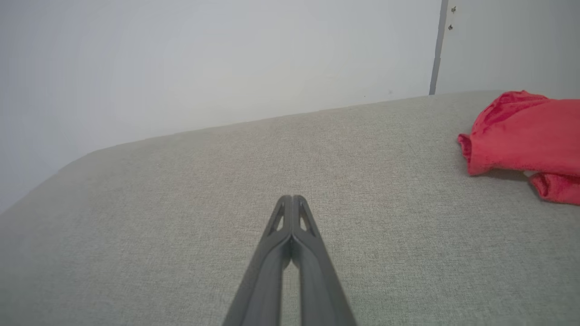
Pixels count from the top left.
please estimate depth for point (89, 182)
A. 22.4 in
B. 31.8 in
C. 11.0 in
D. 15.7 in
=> D
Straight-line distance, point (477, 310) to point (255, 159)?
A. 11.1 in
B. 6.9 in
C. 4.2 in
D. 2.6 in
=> A
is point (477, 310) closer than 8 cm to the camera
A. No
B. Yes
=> A
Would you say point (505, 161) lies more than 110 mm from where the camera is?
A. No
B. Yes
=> B
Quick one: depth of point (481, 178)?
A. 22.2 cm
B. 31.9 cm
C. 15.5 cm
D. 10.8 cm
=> A
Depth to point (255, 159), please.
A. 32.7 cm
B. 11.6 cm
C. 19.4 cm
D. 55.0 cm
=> A
